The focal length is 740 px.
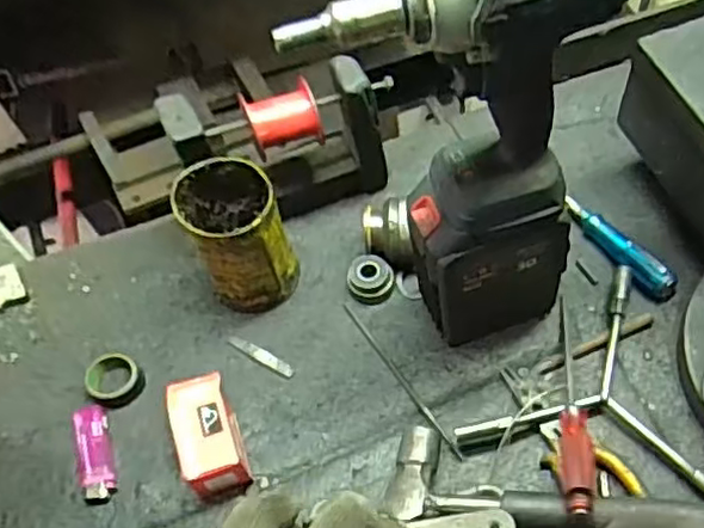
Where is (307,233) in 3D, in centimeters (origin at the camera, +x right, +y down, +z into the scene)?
(-3.6, -2.5, 74.0)

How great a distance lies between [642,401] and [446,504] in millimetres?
197

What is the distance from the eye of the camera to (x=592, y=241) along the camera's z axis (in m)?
0.681

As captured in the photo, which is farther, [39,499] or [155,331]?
[155,331]

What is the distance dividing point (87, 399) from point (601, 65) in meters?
0.603

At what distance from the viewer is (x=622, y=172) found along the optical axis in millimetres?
740

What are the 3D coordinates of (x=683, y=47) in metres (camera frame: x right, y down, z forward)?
(0.277, -0.181, 0.608)

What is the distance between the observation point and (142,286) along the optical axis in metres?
0.720

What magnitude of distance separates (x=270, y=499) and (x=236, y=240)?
1.000 ft

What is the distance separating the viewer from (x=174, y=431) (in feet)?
1.933

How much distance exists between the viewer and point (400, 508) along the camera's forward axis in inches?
21.16

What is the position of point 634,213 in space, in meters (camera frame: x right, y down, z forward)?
(0.282, -0.053, 0.714)

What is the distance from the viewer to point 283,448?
61.6cm

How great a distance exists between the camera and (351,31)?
1.347ft

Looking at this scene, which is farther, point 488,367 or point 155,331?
point 155,331

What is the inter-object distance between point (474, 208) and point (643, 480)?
10.32 inches

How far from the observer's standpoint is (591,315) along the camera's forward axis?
0.647m

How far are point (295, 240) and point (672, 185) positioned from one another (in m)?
0.354

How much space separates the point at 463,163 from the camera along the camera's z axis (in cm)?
53.2

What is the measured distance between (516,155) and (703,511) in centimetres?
28.6
